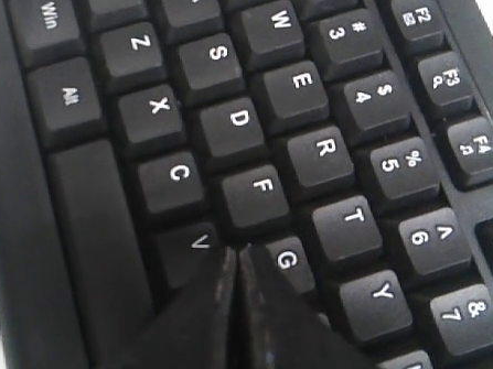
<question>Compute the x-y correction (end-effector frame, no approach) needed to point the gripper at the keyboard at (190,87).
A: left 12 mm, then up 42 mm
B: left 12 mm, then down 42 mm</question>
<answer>A</answer>
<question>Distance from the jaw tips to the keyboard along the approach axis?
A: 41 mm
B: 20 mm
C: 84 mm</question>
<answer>A</answer>
